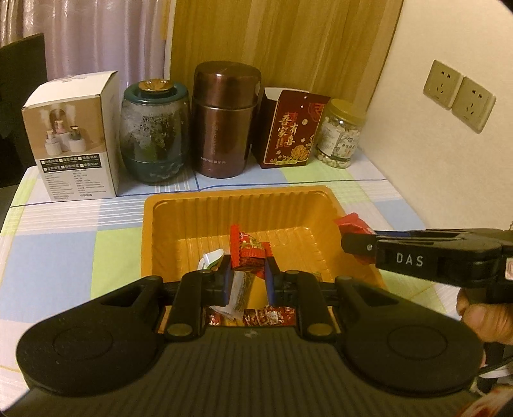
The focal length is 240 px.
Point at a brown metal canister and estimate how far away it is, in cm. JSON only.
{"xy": [225, 94], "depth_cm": 34.1}
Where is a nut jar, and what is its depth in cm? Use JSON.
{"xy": [337, 135], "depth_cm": 48.2}
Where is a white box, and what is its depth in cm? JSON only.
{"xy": [70, 114], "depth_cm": 23.6}
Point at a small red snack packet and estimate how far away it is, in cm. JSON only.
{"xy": [349, 223], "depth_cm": 20.7}
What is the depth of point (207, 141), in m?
0.395
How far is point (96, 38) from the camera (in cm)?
78.3
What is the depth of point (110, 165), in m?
0.320
